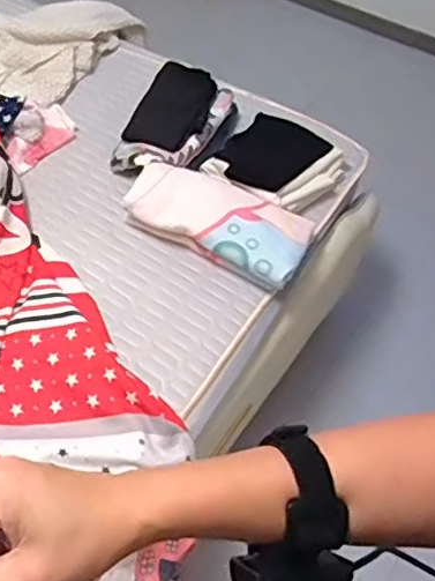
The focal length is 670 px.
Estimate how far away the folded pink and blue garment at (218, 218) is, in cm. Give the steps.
Endpoints: (135, 179), (303, 259)
True size: about 33.2 cm
Size in the image = sqrt((303 - 135)^2 + (259 - 179)^2) = 186 px
Distance from the camera = focal length * true size / size in the image = 670 * 33.2 / 186 = 119.6 cm
